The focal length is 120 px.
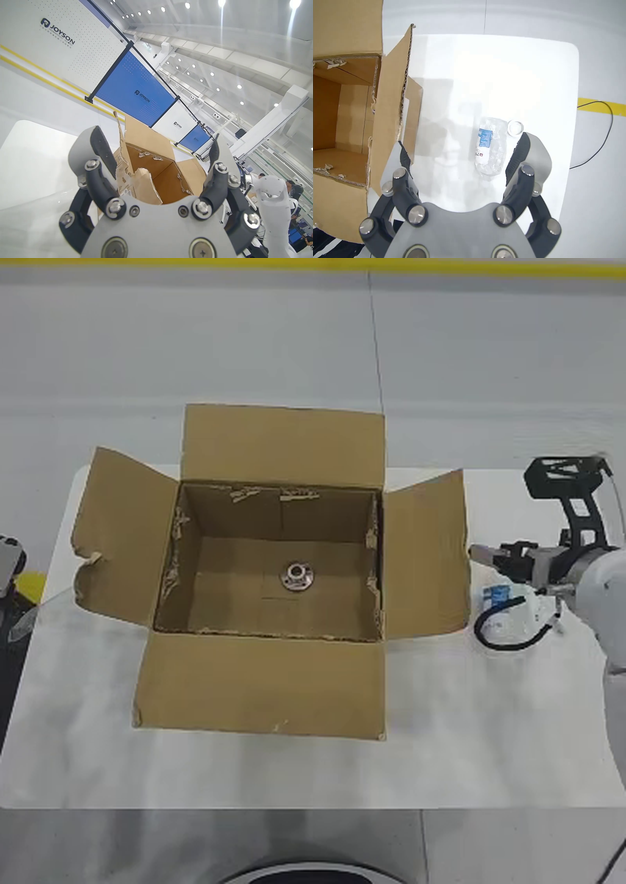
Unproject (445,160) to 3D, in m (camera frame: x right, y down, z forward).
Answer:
(-0.066, 0.092, 0.350)

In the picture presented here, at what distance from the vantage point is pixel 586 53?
865 mm

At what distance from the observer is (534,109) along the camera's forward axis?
0.325 m

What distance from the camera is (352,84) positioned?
0.359 m

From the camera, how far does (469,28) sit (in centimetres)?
93.1

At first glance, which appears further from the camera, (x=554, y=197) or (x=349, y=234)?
(x=554, y=197)

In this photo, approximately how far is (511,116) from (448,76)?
8.49 inches

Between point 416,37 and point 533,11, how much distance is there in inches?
45.10

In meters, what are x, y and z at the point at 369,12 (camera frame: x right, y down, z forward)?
(-0.154, -0.186, 0.161)

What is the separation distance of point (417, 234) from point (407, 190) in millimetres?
28

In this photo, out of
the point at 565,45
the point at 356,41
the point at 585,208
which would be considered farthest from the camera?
the point at 585,208

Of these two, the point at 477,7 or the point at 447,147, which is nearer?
the point at 447,147

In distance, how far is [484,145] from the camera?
28.6 centimetres

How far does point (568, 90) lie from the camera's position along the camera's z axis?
316 mm

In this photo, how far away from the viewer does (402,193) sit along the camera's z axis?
0.070 meters

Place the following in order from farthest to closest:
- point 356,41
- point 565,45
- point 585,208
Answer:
point 585,208 → point 565,45 → point 356,41

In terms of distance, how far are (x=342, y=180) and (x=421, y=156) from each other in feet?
0.579

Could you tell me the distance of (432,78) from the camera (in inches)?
13.66

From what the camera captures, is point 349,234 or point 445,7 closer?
point 349,234

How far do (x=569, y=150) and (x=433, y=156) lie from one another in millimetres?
385

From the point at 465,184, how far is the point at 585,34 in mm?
1484

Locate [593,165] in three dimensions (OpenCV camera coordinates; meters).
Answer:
(0.951, 0.266, 0.836)

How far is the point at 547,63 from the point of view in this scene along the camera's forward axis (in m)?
0.320
